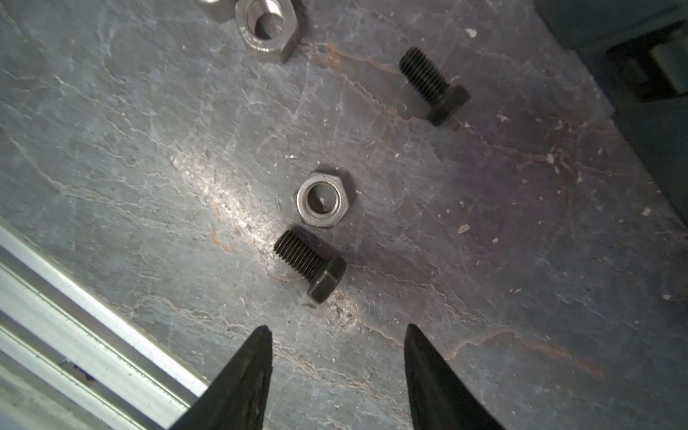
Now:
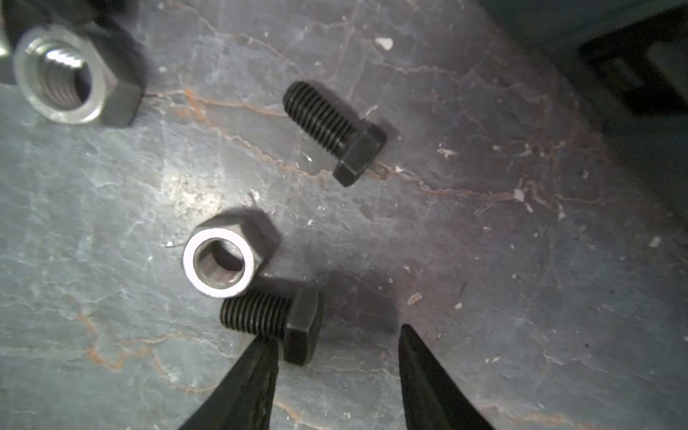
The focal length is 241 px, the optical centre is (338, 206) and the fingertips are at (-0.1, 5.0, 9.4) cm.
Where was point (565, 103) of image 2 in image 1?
[590, 94]
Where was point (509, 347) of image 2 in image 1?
[529, 282]
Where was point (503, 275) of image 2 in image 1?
[531, 220]
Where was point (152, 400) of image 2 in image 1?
[249, 282]
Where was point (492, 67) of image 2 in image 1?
[542, 61]
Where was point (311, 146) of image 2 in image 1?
[408, 97]
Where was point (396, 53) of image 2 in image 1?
[478, 41]
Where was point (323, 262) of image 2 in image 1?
[401, 188]
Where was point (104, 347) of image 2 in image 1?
[224, 231]
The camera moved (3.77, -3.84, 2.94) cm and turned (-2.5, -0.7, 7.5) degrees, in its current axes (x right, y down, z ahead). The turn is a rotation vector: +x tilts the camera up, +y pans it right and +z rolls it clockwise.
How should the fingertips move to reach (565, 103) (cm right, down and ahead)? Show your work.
Same point in image 1: (590, 94)
Lens distortion: small
With the camera's turn undone = (590, 94) rotated by (2.5, 0.7, -7.5) degrees = (584, 46)
Shift in y = 46 - 103 = -57 px
Pixels from centre = 46 - 206 = -160 px
Depth = (focal length × move down - pixels from centre × move ahead) / shift = (241 × (-3.84) - (-160) × 2.94) / (-57) = (-925.44 - (-470.4)) / (-57) = -455.04 / (-57) = 8.0 cm
Right of the camera ≈ 7.5 cm
Down from the camera ≈ -3.2 cm
Offset = (right, down, depth) - fingertips = (7.5, -3.2, 8.0) - (-0.1, 5.0, 9.4) = (7.6, -8.2, -1.4) cm
Between the fingers? no
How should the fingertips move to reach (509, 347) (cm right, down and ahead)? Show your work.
Same point in image 1: (529, 282)
Lens distortion: small
With the camera's turn undone = (529, 282) rotated by (2.5, 0.7, -7.5) degrees = (539, 246)
Shift in y = 246 - 347 = -101 px
Pixels from centre = 246 - 206 = 40 px
Depth = (focal length × move down - pixels from centre × move ahead) / shift = (241 × (-3.84) - 40 × 2.94) / (-101) = (-925.44 - 117.6) / (-101) = -1043.04 / (-101) = 10.3 cm
Right of the camera ≈ 7.3 cm
Down from the camera ≈ 5.7 cm
Offset = (right, down, depth) - fingertips = (7.3, 5.7, 10.3) - (-0.1, 5.0, 9.4) = (7.4, 0.7, 0.9) cm
Between the fingers? no
